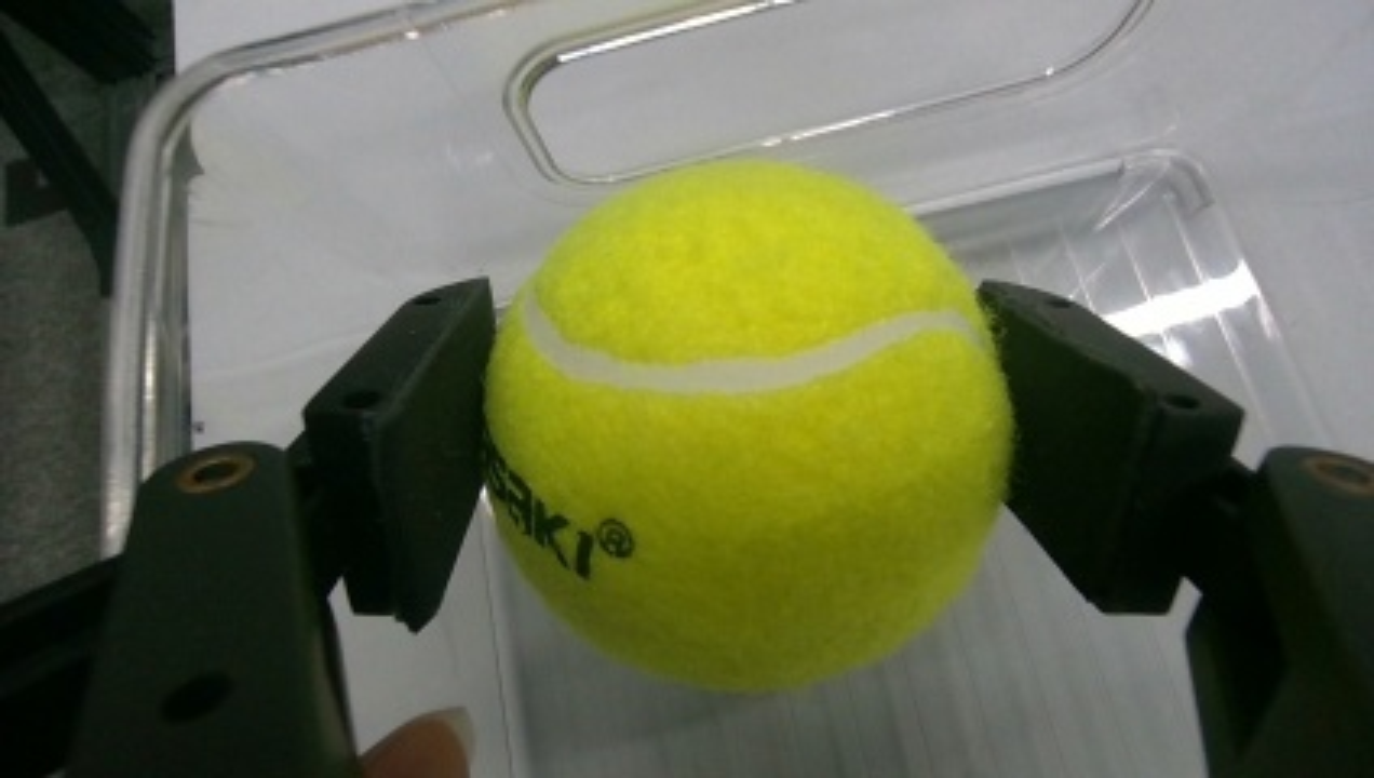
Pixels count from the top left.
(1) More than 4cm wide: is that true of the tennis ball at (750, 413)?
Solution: Yep.
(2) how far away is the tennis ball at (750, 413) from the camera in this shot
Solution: Roughly 7.5cm.
